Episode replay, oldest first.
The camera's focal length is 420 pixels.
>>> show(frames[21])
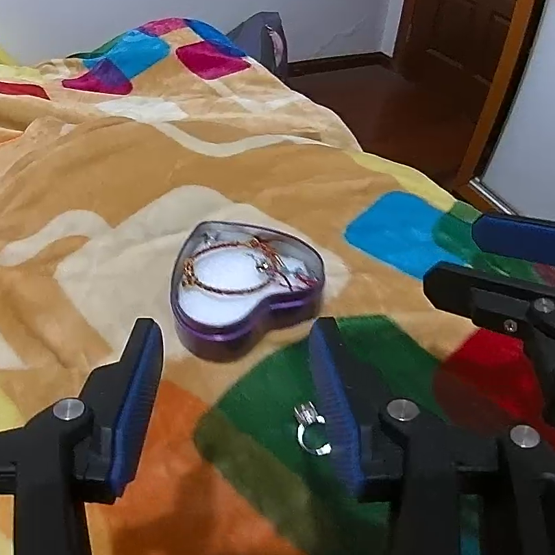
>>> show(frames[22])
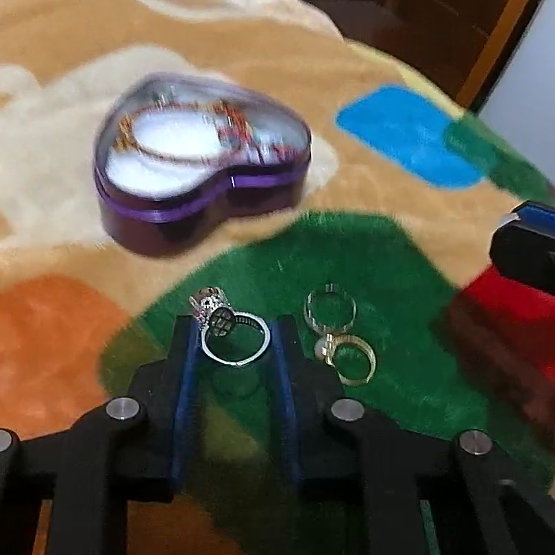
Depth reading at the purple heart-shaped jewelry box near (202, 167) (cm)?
18.3
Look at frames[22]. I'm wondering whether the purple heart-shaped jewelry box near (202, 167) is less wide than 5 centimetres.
No
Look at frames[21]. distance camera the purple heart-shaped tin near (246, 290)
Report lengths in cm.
27.1
